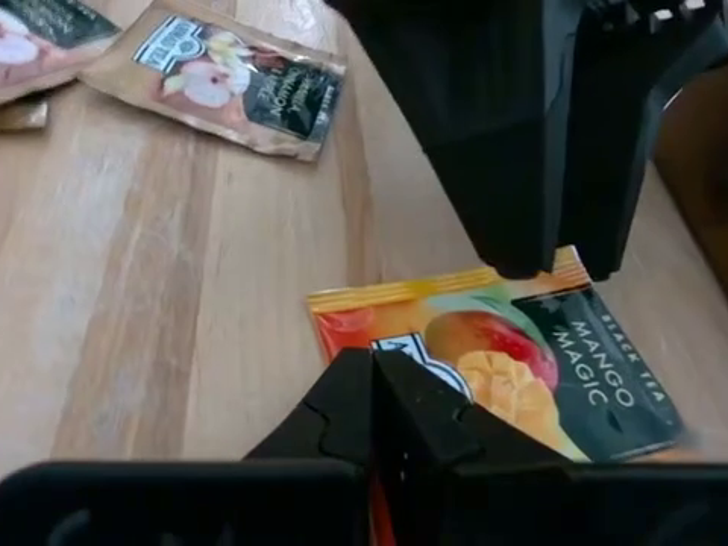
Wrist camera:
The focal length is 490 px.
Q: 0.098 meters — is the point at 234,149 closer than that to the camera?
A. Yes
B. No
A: B
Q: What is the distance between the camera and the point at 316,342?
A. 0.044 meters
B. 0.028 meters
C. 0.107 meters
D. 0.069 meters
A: C
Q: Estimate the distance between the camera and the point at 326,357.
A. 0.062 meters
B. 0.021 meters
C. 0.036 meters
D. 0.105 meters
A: D
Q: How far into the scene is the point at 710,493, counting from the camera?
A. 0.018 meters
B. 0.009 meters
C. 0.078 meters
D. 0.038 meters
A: D
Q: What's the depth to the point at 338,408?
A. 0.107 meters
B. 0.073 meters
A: B
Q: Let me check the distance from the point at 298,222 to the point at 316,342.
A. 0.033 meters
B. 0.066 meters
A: A
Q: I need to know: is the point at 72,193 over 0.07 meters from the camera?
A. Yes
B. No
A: A
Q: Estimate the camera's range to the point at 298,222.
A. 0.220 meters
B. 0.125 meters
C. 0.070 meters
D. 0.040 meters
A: B
